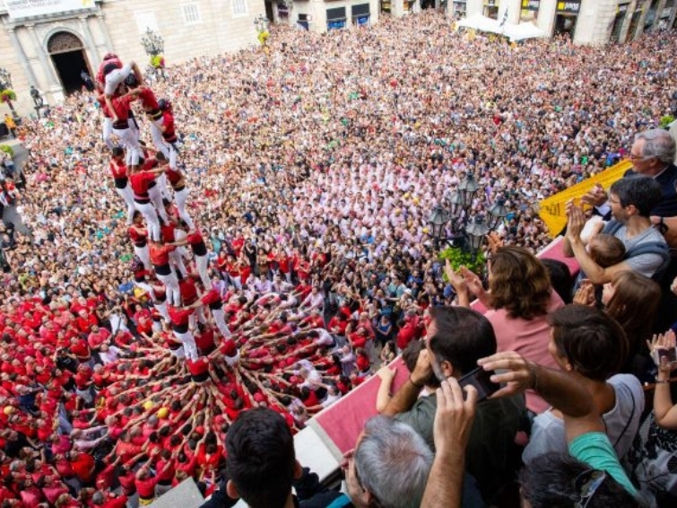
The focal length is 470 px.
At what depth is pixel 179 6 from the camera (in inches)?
1464

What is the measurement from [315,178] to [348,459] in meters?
16.1

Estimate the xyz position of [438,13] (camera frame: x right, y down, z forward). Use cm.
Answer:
(998, -2414, 4656)

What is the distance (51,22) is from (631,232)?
3979 cm

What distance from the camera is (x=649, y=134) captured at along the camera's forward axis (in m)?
5.25

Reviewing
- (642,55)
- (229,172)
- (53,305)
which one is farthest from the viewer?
(642,55)

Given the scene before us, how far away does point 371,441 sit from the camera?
8.27ft

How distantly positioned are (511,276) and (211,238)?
13.3 m

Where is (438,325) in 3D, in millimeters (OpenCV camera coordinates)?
(647, 463, 3017)

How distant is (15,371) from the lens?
11.2 m

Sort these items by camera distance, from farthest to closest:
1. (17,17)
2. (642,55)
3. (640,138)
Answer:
(17,17) > (642,55) > (640,138)

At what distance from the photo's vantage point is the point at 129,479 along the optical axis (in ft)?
27.2

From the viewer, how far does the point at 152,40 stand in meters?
34.7

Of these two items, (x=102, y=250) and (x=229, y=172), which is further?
(x=229, y=172)

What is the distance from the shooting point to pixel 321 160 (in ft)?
65.8

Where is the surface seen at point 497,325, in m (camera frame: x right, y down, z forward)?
(1.30, 0.58, 3.80)

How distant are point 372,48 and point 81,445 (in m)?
32.0

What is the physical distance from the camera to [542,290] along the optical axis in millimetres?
3696

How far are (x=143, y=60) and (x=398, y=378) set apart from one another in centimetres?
3931

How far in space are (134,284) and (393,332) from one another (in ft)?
27.3

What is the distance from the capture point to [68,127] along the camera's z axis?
86.8ft

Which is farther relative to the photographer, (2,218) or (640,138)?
(2,218)

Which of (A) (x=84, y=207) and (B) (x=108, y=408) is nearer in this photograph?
(B) (x=108, y=408)
